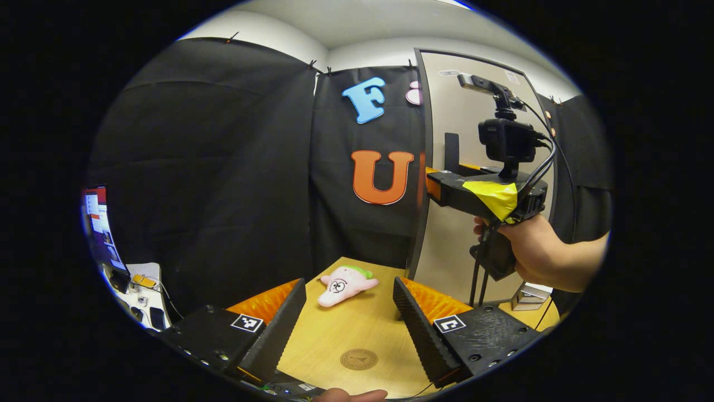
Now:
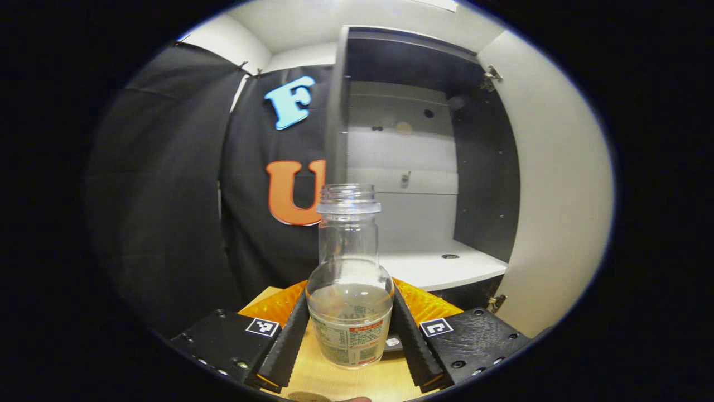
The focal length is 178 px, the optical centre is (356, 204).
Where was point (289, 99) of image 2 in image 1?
[365, 97]
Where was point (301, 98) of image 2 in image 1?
[376, 97]
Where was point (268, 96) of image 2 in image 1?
[345, 93]
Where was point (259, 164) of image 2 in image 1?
[344, 152]
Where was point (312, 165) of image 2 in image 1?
[391, 155]
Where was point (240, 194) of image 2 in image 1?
[327, 176]
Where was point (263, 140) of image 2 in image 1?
[346, 132]
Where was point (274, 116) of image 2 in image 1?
[354, 111]
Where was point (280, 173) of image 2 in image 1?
[363, 160]
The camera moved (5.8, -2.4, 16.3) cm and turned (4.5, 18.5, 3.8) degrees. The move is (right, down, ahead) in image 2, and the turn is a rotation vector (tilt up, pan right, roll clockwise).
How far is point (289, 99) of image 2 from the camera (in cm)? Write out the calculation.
In image 1: (365, 97)
Lens distortion: too large to triangulate
Depth ≈ 66.3 cm
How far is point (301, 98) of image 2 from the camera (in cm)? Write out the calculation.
In image 1: (376, 97)
Lens distortion: too large to triangulate
Depth ≈ 66.6 cm
